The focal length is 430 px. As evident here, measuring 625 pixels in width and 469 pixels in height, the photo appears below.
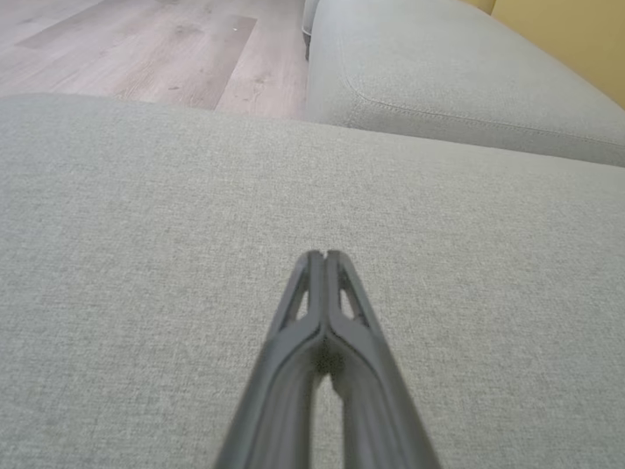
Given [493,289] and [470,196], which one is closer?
[493,289]

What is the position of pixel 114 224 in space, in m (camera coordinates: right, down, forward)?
(-0.116, -0.006, 0.253)

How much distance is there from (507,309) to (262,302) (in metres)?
0.137

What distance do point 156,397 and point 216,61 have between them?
1.600m

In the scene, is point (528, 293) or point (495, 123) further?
point (495, 123)

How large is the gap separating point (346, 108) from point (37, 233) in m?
0.486

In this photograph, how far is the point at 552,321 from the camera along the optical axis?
23.6cm

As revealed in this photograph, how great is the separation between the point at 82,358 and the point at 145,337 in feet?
0.087

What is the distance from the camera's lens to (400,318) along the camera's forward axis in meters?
0.224

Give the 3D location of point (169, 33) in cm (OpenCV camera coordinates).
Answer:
(-59.1, -83.3, 175.7)

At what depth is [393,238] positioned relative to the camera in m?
0.274

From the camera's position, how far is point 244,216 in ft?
0.897

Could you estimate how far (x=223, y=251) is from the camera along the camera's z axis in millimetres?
246

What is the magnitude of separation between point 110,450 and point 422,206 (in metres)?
0.238

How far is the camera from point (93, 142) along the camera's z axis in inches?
12.99

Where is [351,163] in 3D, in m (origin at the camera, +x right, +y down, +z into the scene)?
(0.033, -0.059, 0.353)

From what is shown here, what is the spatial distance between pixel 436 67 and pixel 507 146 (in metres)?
0.174

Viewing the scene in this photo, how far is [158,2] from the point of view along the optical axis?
2140 mm

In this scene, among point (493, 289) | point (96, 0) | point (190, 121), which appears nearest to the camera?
point (493, 289)

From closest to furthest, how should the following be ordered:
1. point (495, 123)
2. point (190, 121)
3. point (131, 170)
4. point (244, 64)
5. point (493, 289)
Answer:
point (493, 289) → point (131, 170) → point (190, 121) → point (495, 123) → point (244, 64)

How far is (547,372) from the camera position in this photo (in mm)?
211

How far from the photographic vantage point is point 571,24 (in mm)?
1015

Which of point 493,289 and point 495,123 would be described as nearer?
point 493,289
